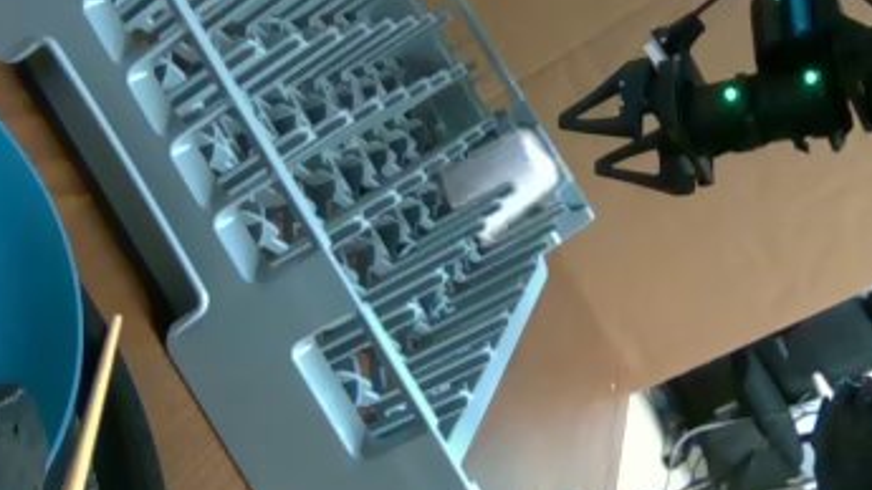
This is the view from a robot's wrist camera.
in-plane offset from the gripper axis to the wooden chopstick @ (87, 443): left: 13.0 cm, then down: 16.8 cm
